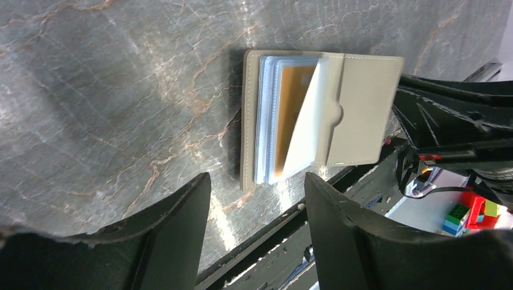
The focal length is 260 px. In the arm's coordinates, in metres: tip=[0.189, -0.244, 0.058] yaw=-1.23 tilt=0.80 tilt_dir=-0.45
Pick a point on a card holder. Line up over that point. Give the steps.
Card holder: pixel (353, 92)
Spot straight below the gripper: (215, 151)
Offset right in the image ~ 0.121 m
Offset up in the image ~ 0.036 m
Image right, in the arm's axes = (cos(yaw), sin(yaw)) = (cos(-1.23), sin(-1.23)) = (0.334, -0.942)
Image up, in the arm's axes = (-sin(yaw), cos(yaw)) = (0.942, 0.334)
Move = offset right * image right + offset up * image up = 0.121 * (0.334, -0.942) + 0.036 * (0.942, 0.334) = (0.074, -0.102) m
Target = tip + move = (0.189, -0.244) + (0.074, -0.102) = (0.263, -0.346) m
Length of the move = sqrt(0.074**2 + (-0.102)**2) = 0.126 m
Lined up before the move (within 0.02 m)? 0.126 >= 0.02, so no
